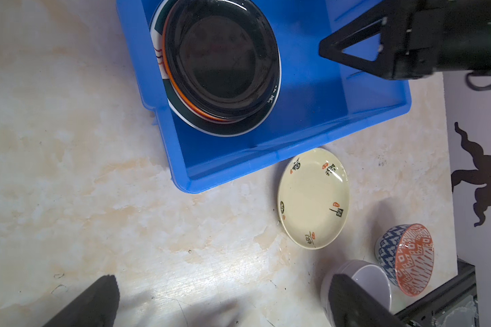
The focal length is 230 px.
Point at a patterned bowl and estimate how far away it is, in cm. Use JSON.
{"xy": [414, 265], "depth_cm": 43.8}
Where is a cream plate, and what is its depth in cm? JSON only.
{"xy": [313, 198], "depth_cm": 38.4}
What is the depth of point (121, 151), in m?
0.27
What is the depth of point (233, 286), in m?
0.32
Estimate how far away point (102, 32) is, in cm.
26.1
